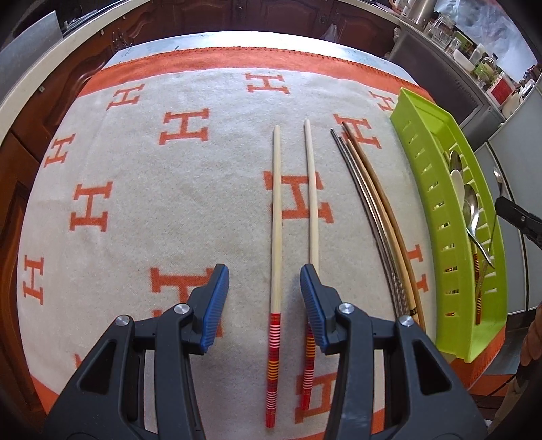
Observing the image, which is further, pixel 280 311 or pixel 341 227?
pixel 341 227

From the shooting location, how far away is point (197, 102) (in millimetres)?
183

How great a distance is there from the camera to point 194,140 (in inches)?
6.46

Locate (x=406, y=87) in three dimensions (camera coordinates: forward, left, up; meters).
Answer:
(0.278, -0.273, 0.242)

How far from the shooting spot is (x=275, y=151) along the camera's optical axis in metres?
0.168

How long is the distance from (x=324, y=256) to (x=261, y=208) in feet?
0.183

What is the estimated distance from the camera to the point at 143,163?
151mm

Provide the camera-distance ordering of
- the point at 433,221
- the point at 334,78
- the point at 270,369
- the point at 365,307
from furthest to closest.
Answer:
the point at 334,78, the point at 433,221, the point at 365,307, the point at 270,369

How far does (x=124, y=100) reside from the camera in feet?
0.592

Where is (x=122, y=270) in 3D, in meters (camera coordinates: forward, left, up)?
(0.117, 0.100, -0.041)

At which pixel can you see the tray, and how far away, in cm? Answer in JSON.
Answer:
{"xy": [427, 183], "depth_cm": 16.2}

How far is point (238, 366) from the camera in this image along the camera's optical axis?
0.105 metres

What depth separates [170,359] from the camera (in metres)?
0.049

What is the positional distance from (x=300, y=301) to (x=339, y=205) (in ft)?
0.258

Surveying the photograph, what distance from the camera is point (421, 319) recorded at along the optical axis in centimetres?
11.9

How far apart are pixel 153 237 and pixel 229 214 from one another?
0.057 meters

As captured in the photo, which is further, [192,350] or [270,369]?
[270,369]

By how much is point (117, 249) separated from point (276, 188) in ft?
0.420
